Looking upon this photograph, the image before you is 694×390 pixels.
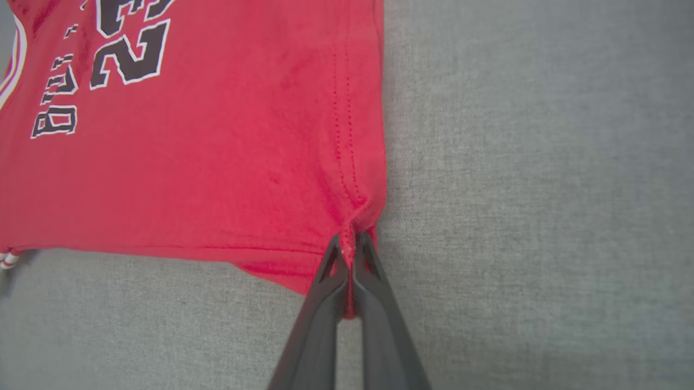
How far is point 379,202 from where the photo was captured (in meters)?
0.102

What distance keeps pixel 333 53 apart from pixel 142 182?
12.2 centimetres

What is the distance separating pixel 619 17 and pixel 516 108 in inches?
2.13

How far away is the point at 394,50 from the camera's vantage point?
0.381 feet

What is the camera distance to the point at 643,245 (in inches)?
3.22

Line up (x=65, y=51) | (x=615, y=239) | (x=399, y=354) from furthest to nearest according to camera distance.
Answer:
(x=65, y=51)
(x=615, y=239)
(x=399, y=354)

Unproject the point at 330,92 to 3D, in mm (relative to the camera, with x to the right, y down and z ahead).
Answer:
(-7, -44, 117)

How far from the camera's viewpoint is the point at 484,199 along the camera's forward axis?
0.096 meters

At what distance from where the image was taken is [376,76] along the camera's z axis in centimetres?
11.2

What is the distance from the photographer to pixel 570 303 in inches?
3.36

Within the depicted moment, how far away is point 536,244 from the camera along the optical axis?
9.0cm

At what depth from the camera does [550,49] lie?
0.099m

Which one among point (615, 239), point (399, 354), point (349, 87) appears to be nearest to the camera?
point (399, 354)

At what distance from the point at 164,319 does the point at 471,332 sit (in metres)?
0.138

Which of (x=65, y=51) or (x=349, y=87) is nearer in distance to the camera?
(x=349, y=87)

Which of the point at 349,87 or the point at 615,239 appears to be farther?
the point at 349,87

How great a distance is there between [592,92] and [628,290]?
0.068 m

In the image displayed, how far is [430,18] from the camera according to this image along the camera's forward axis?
0.116m

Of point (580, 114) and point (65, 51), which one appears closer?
point (580, 114)

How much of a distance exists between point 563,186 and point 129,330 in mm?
207

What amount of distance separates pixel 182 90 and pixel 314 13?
0.084m

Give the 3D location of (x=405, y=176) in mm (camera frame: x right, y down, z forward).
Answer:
(23, -7, 104)

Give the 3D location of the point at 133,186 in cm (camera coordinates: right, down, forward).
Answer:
(-11.8, -0.5, 14.6)
